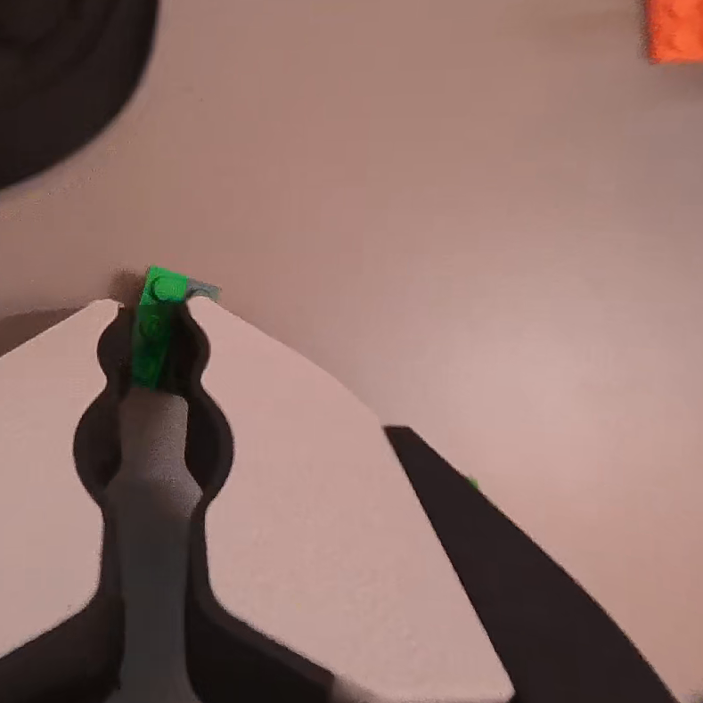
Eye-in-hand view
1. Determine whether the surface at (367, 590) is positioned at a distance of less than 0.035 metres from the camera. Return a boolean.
false
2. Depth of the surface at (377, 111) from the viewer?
0.169 metres
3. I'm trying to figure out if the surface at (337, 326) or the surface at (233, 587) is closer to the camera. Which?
the surface at (233, 587)
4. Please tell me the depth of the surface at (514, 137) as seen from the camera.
0.179 metres
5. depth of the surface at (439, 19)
0.175 metres
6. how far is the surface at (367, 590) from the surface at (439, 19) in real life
0.141 metres
